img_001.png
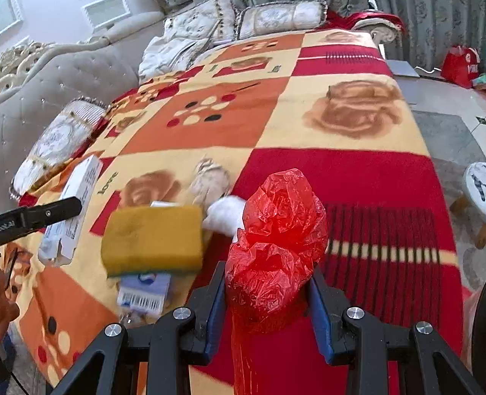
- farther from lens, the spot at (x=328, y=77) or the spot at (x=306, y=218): The spot at (x=328, y=77)
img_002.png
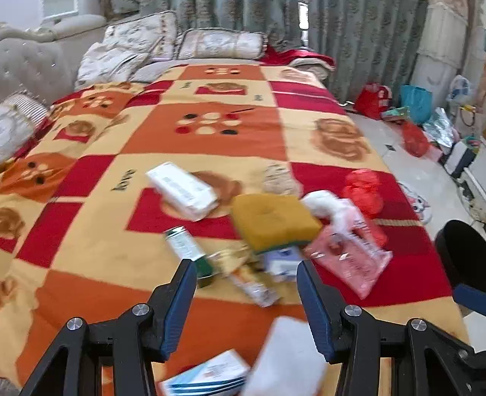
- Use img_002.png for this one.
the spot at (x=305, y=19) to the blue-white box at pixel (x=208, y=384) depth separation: 139.0 centimetres
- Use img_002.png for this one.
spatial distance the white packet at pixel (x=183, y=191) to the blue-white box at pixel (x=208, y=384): 24.2 centimetres
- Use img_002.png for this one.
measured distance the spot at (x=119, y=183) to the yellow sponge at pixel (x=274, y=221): 27.7 centimetres
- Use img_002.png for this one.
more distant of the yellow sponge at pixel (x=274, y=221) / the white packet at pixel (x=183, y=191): The white packet
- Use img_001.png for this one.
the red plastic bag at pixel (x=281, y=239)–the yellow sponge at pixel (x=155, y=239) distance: 12.9 centimetres
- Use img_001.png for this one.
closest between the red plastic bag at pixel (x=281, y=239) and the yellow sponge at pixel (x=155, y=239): The red plastic bag
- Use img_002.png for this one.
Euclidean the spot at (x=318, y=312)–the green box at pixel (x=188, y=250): 18.9 centimetres
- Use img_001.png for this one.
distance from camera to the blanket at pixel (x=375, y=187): 21.3 centimetres
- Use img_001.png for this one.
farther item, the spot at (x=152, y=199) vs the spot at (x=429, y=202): The spot at (x=152, y=199)
